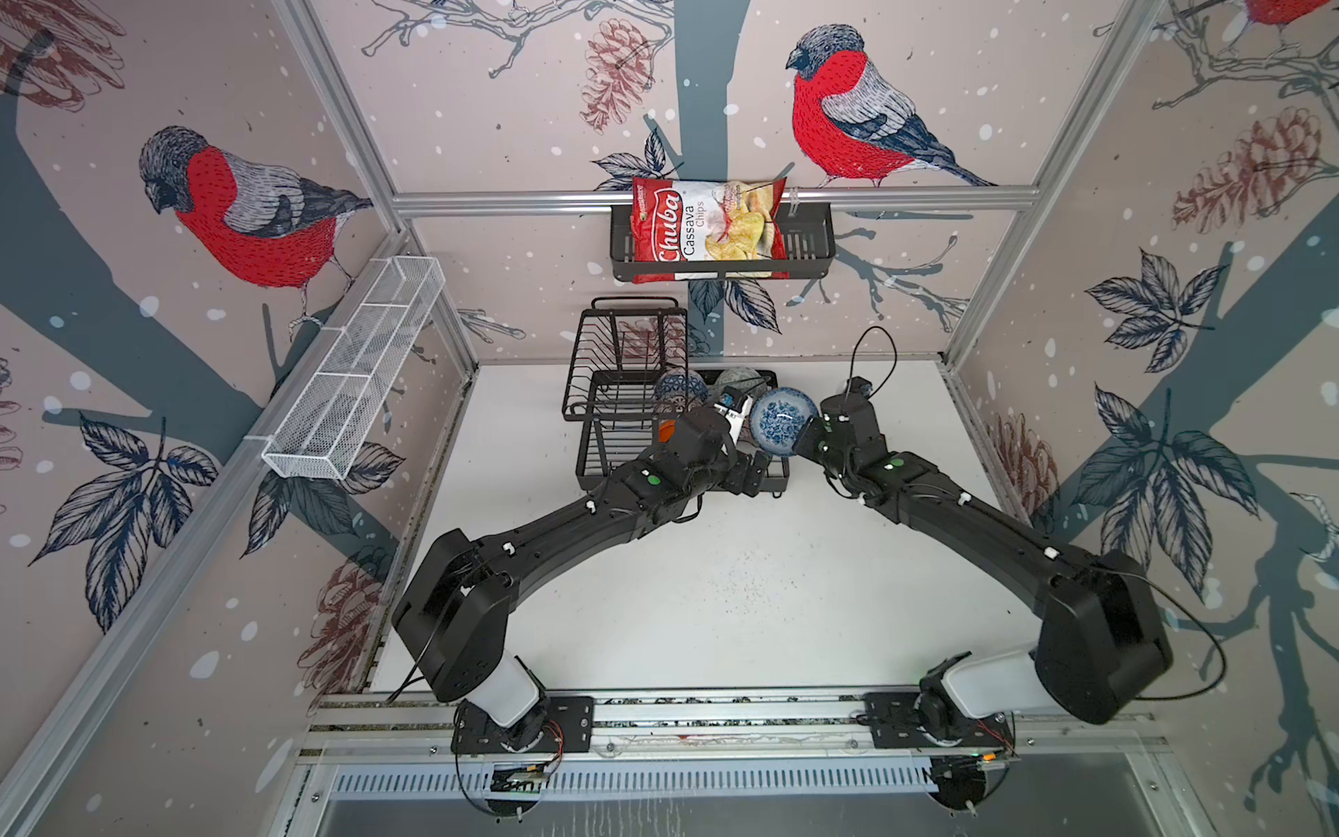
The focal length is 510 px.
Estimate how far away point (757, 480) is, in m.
0.734
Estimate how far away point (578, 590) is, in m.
0.875
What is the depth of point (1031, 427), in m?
1.009
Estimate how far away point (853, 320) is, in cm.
122.9
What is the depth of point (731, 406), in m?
0.711
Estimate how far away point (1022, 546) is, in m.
0.485
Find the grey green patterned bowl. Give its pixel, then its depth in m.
(739, 377), 1.129 m
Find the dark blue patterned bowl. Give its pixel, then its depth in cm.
(681, 387), 114.0 cm
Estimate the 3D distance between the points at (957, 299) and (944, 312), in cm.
3.9
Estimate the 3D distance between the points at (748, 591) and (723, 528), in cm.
12.7
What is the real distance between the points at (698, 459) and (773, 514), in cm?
40.4
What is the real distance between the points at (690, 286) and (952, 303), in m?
0.613
